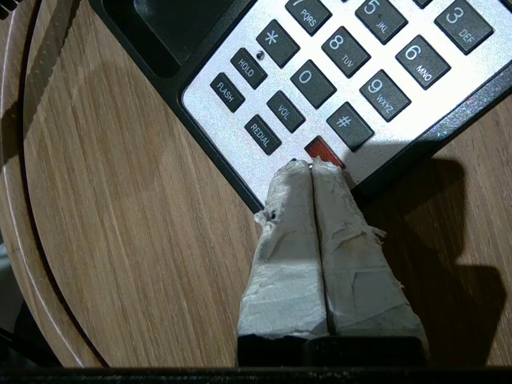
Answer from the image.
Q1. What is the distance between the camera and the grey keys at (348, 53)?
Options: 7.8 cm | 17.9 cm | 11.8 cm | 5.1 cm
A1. 11.8 cm

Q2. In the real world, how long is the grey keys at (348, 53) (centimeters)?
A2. 1.5 cm

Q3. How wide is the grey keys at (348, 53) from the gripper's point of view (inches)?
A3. 0.4 in

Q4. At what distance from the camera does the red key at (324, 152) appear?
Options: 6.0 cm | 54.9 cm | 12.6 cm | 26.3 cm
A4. 12.6 cm

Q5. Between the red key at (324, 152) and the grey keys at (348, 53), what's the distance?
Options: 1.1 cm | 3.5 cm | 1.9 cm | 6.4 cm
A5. 3.5 cm

